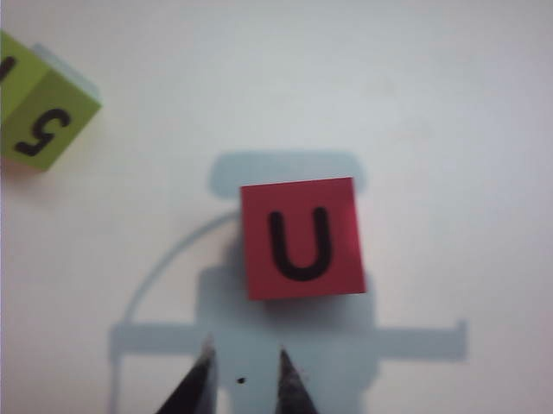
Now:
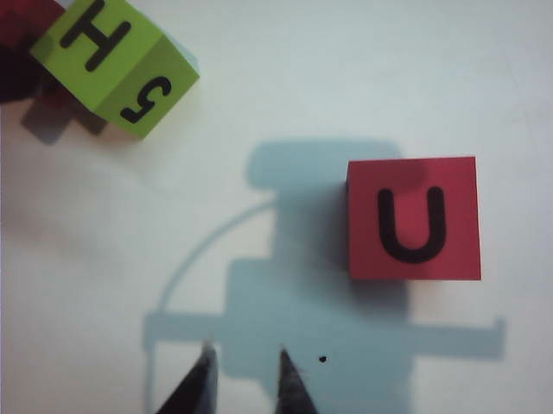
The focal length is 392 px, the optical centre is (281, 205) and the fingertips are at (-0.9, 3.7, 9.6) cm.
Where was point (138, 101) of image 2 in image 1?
[34, 134]
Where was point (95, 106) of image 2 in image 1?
out of view
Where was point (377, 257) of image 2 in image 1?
[272, 278]
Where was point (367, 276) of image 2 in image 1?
[264, 297]
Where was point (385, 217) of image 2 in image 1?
[277, 239]
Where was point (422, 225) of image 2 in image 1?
[310, 244]
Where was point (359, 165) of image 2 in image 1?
[250, 190]
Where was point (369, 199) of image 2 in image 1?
[261, 222]
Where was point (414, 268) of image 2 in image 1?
[305, 286]
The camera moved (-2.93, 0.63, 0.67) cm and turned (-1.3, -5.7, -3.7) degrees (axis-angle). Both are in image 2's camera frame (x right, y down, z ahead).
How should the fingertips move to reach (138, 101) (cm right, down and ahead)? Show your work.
Same point in image 1: (34, 134)
Lens distortion: small
Corrected for the turn = (34, 134) rotated by (1.3, 5.7, 3.7) degrees = (89, 115)
Shift in x = 89 − 138 = -49 px
Pixels from centre = 89 − 281 = -192 px
Depth = (focal length × move right − pixels from centre × move ahead) / shift = (392 × (-2.93) − (-192) × 0.67) / (-49) = (-1148.56 − (-128.64)) / (-49) = -1019.92 / (-49) = 20.8 cm
Right of the camera = (x − centre x) × depth / focal length = (138 − 281) × 20.8 / 392 = -7.6 cm
Down from the camera = (y − centre y) × depth / focal length = (101 − 205) × 20.8 / 392 = -5.5 cm
Offset = (right, down, depth) − fingertips = (-7.6, -5.5, 20.8) − (-0.9, 3.7, 9.6) = (-6.7, -9.2, 11.2) cm
Between the fingers? no
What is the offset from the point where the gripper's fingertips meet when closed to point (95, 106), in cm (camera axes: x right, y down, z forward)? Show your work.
Same point in image 1: out of view, so can't triangulate
Estimated depth ≈ 18.8 cm
Right of the camera = (x − centre x) × depth / focal length = (95 − 281) × 18.8 / 392 = -8.9 cm
Down from the camera = (y − centre y) × depth / focal length = (106 − 205) × 18.8 / 392 = -4.7 cm
Offset = (right, down, depth) − fingertips = (-8.9, -4.7, 18.8) − (-0.9, 3.7, 9.6) = (-8.0, -8.4, 9.2) cm
Between the fingers? no
